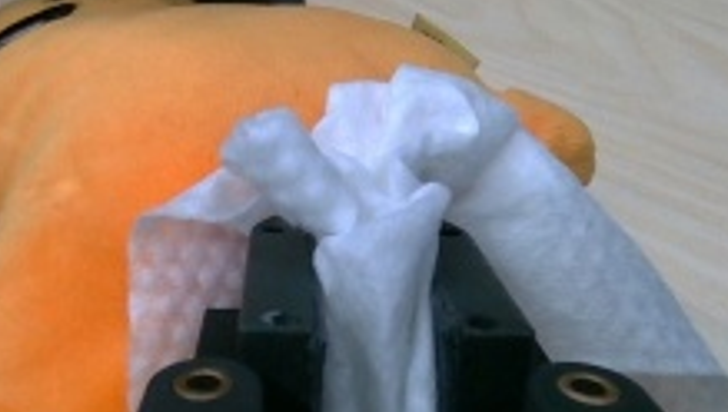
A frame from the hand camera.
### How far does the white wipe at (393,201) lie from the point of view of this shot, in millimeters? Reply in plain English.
Along the camera's viewing axis, the white wipe at (393,201) is 93 millimeters out.

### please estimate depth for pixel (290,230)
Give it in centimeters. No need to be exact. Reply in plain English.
The distance from the camera to pixel (290,230) is 9 centimeters.

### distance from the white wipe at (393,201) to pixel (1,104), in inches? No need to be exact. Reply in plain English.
The Euclidean distance from the white wipe at (393,201) to pixel (1,104) measures 3 inches.

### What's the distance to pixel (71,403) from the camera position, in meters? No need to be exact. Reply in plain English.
The distance from the camera to pixel (71,403) is 0.09 meters.

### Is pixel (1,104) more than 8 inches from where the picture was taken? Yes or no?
No.

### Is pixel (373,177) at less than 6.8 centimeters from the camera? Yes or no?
No.

